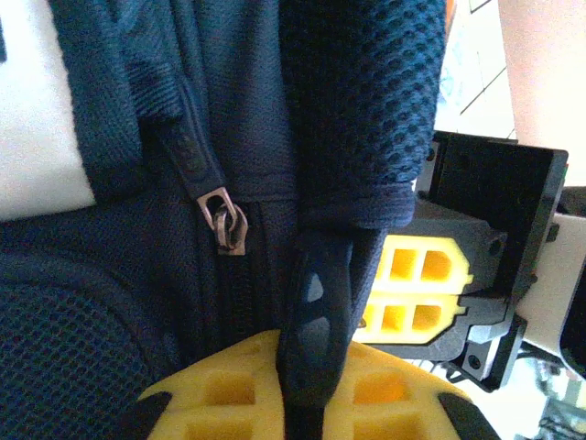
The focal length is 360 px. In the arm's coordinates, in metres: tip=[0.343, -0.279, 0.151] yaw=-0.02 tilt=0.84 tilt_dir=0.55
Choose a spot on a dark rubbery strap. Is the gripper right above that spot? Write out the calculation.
Dark rubbery strap: at (316, 302)
Where the gripper would land: (255, 336)
Error right in the image ≈ -0.013 m, ignoring height (the point only appears right of the landing spot because of the viewpoint)
Error up in the image ≈ 0.020 m
Image right, in the arm's axes = (cos(yaw), sin(yaw)) = (cos(-0.02), sin(-0.02)) = (1.000, -0.020)
Image up, in the arm's axes = (-sin(yaw), cos(yaw)) = (0.020, 1.000)
Move = error right * image right + error up * image up = -0.013 * (1.000, -0.020) + 0.020 * (0.020, 1.000) = (-0.013, 0.020) m
Target = tip + move = (0.343, -0.279) + (-0.013, 0.020) = (0.330, -0.259) m
Length of the move = sqrt((-0.013)^2 + 0.020^2) = 0.024 m
Lined up (within 0.02 m)? 0.024 >= 0.02, so no
